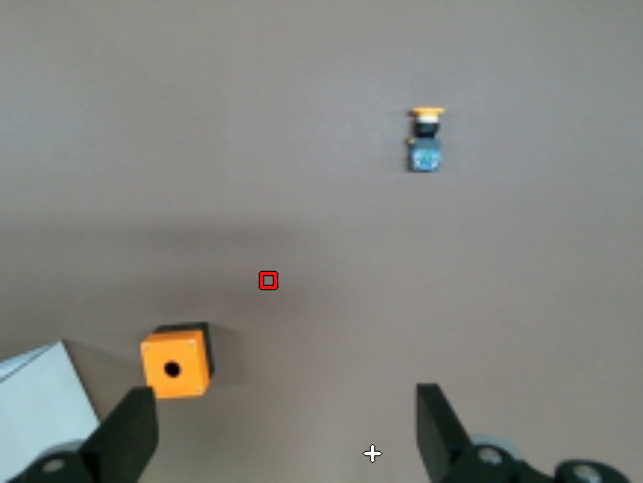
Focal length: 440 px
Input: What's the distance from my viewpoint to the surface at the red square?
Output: 607 mm
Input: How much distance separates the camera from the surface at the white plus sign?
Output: 651 mm
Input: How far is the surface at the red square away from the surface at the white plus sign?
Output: 301 mm
